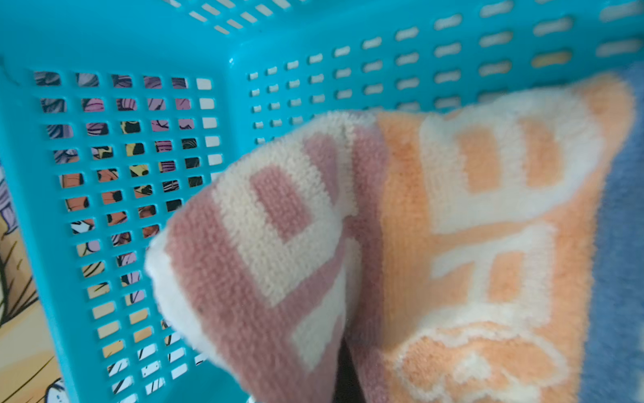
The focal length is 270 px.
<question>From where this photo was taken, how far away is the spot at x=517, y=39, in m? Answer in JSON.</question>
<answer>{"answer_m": 0.091}</answer>
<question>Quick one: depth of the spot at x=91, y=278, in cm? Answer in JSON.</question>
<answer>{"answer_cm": 13.5}</answer>
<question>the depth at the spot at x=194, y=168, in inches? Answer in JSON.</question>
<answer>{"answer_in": 6.5}</answer>
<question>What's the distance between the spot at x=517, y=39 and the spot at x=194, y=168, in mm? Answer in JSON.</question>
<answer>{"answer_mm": 165}</answer>
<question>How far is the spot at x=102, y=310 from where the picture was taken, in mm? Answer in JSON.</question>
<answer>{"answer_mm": 143}</answer>
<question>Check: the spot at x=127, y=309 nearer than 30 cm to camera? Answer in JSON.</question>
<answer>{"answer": true}</answer>
